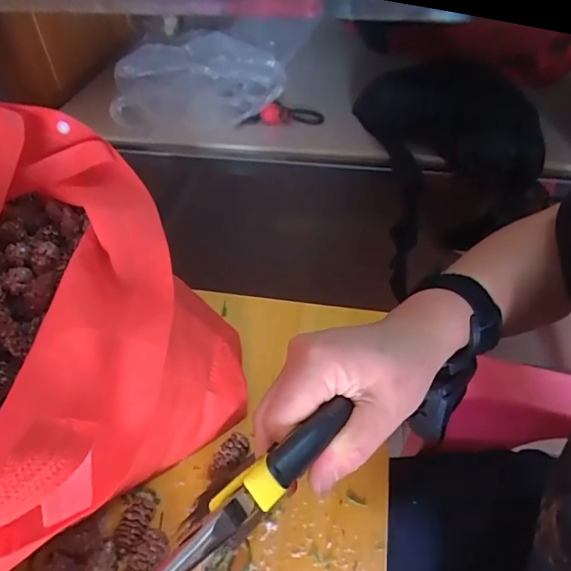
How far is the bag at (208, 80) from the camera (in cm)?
64.3
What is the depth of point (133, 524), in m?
0.333
